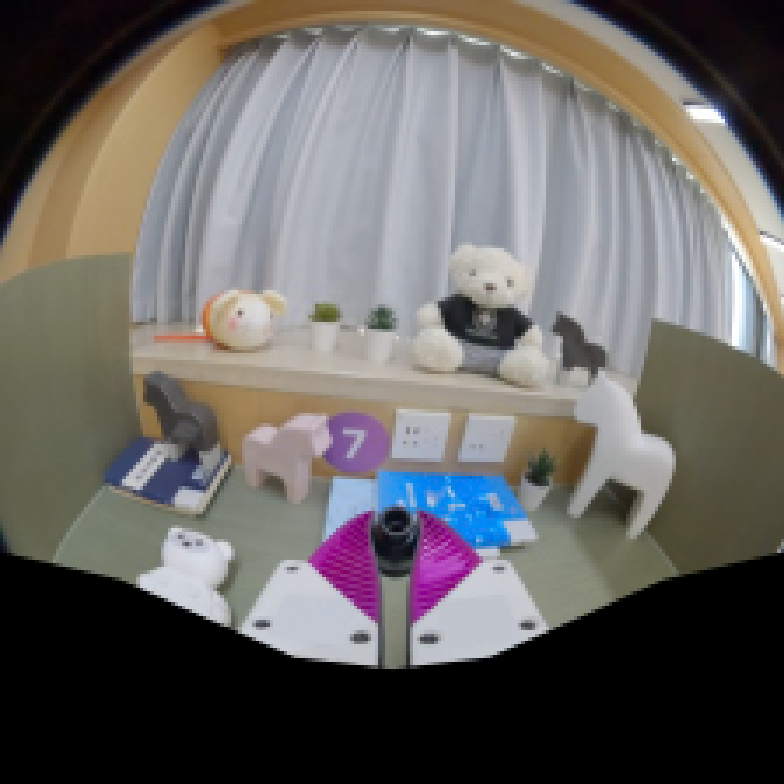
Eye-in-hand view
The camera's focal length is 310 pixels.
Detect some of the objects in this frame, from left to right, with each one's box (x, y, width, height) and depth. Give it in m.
- blue book: [105, 438, 126, 76], 0.371 m
- white plush toy: [136, 528, 98, 98], 0.237 m
- dark gray horse figurine: [144, 371, 73, 81], 0.398 m
- white plush toy: [203, 290, 84, 60], 0.468 m
- pink horse figurine: [242, 413, 90, 91], 0.412 m
- small potted plant: [308, 301, 35, 53], 0.562 m
- small potted plant: [364, 304, 32, 60], 0.531 m
- blue book: [378, 472, 161, 78], 0.440 m
- white power socket: [392, 410, 60, 52], 0.495 m
- white plush toy: [413, 245, 137, 143], 0.524 m
- white power socket: [458, 413, 56, 49], 0.506 m
- small potted plant: [518, 448, 38, 63], 0.486 m
- dark gray horse figurine: [553, 315, 53, 63], 0.532 m
- white horse figurine: [567, 371, 109, 168], 0.394 m

